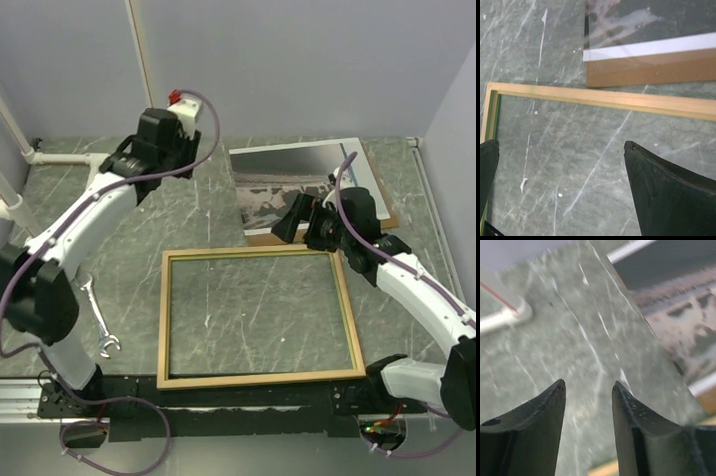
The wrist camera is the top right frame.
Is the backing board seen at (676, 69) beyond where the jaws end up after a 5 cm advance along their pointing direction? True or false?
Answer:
True
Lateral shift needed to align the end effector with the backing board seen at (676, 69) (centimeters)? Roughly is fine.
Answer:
Roughly 13 cm right for the backing board seen at (676, 69).
